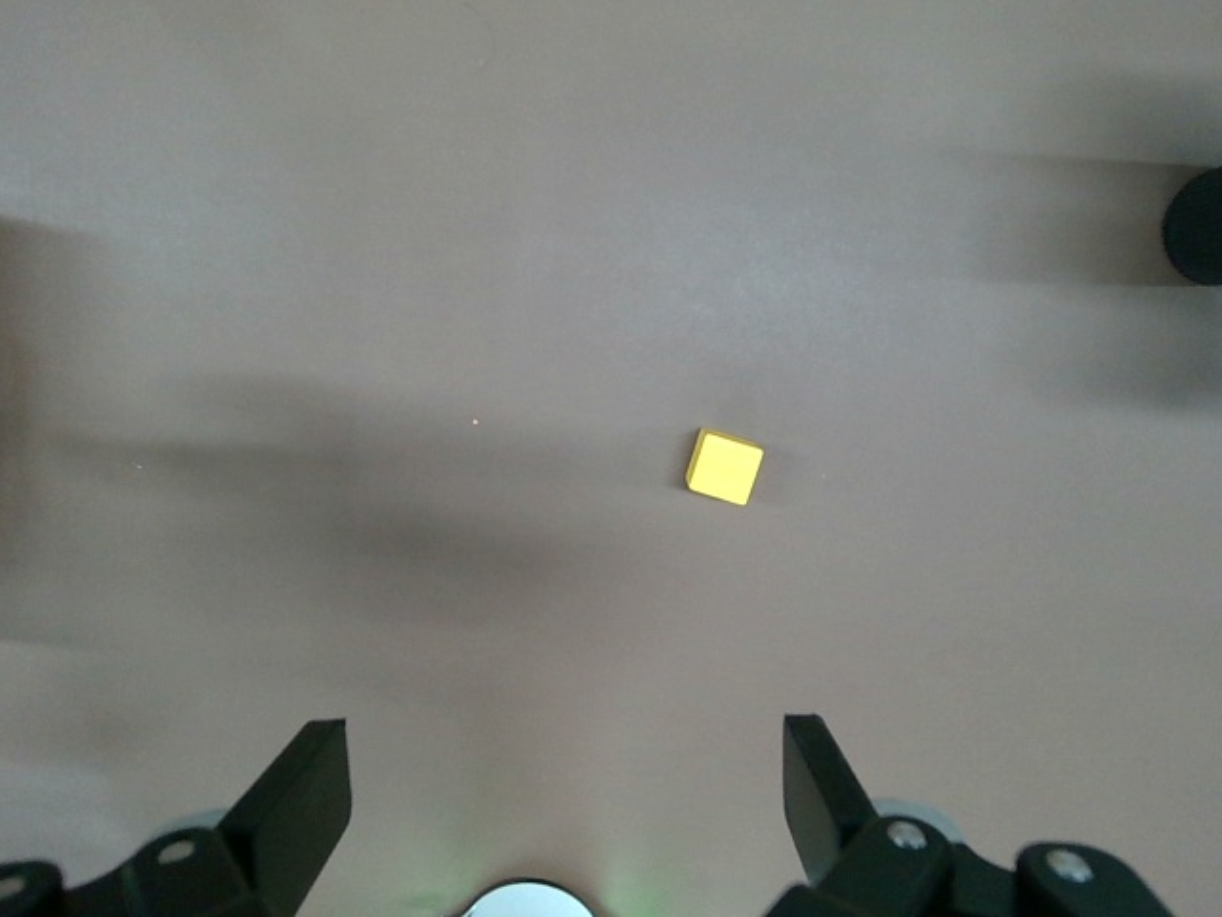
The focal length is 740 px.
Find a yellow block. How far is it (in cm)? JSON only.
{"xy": [722, 469], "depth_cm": 60.8}
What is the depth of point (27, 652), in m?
0.711
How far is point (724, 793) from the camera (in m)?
0.707
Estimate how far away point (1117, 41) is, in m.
0.587
